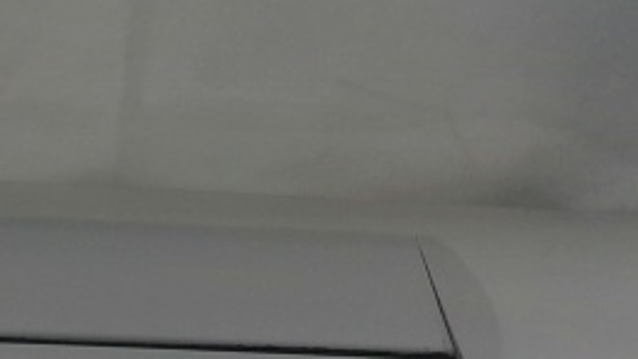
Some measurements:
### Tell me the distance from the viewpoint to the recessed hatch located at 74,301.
~0.459m.

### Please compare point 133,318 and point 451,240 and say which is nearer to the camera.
Point 133,318.

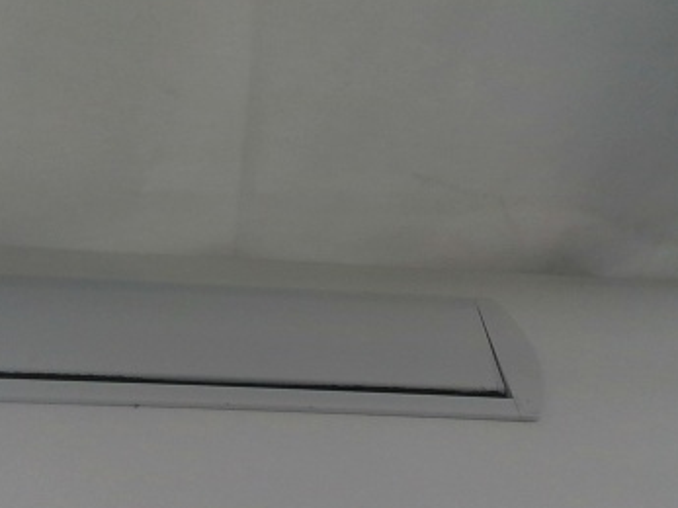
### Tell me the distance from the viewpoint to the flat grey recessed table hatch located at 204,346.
~0.470m.

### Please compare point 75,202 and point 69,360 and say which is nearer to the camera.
Point 69,360.

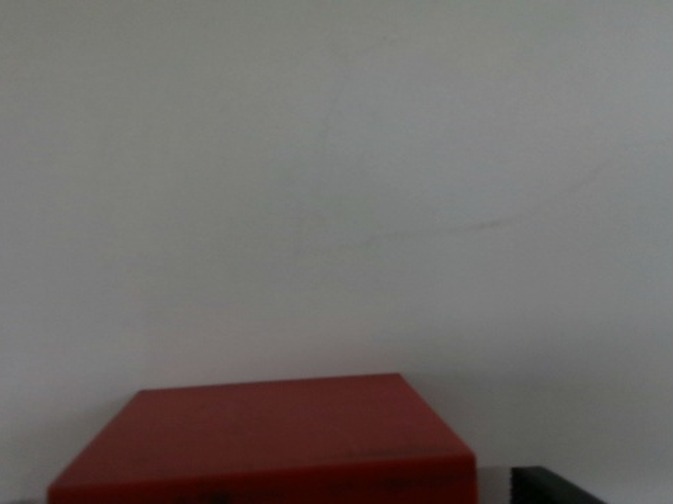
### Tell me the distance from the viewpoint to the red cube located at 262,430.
~0.105m.

